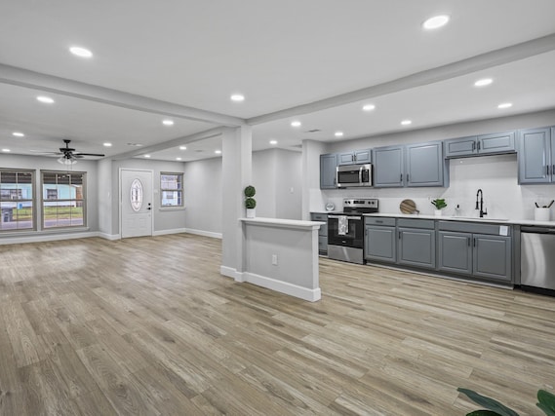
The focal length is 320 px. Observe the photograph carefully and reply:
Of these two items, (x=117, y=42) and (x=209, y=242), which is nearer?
(x=117, y=42)

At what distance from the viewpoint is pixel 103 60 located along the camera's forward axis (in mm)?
2728

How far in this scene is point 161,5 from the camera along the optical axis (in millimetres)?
1973

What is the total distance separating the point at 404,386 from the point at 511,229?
3.22 meters

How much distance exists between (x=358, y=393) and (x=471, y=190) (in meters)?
4.33

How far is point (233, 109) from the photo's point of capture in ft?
14.1

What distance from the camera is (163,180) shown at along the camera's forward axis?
1050 centimetres

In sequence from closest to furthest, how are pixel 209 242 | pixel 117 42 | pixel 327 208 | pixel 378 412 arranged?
pixel 378 412 → pixel 117 42 → pixel 327 208 → pixel 209 242

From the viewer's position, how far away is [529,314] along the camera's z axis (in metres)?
3.54

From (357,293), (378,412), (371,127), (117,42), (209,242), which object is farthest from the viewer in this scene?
(209,242)

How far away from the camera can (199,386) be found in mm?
2237

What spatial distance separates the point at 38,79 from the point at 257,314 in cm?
318

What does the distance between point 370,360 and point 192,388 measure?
4.53ft

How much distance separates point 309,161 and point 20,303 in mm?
5217

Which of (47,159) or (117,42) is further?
(47,159)

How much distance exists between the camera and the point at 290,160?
8265 mm

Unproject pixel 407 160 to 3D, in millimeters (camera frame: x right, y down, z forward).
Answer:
(2309, -852, 5713)

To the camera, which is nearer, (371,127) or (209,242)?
(371,127)

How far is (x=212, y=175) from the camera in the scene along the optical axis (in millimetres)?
9708

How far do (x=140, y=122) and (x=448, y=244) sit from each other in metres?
5.09

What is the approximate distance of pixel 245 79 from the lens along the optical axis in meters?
3.22

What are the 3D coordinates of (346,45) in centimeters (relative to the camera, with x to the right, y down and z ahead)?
(55, -130, 255)

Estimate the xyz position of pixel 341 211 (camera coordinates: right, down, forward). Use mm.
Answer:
(1380, 84, 6869)
